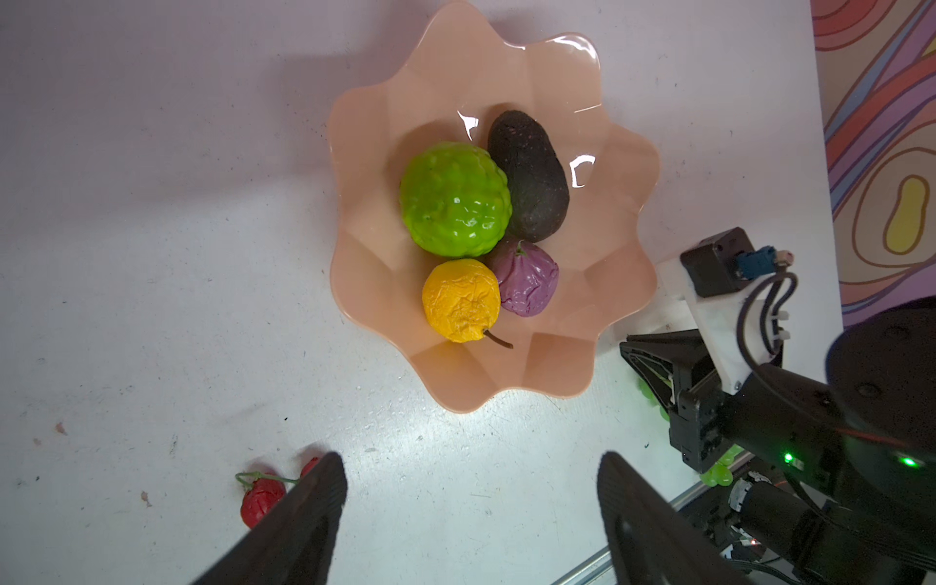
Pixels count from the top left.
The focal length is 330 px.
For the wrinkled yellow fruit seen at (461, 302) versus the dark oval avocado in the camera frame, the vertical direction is down.
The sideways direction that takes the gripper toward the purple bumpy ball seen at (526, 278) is right.
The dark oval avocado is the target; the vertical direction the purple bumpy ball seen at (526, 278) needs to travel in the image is up.
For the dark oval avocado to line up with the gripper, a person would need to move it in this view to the left.
